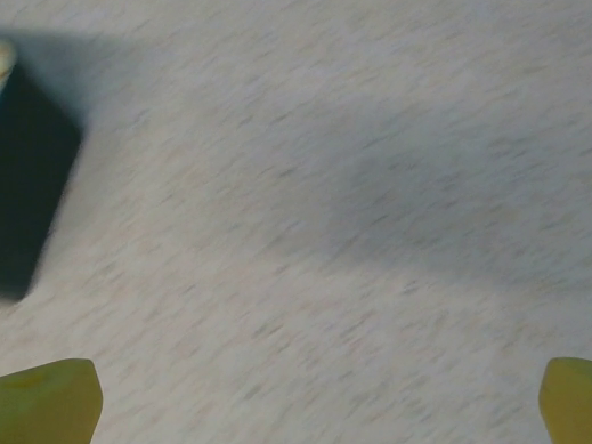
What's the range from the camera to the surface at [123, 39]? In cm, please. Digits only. 32.3
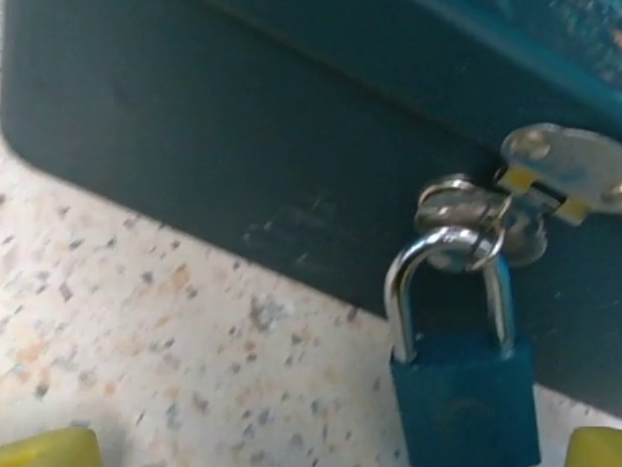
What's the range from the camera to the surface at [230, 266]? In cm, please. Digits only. 13.1
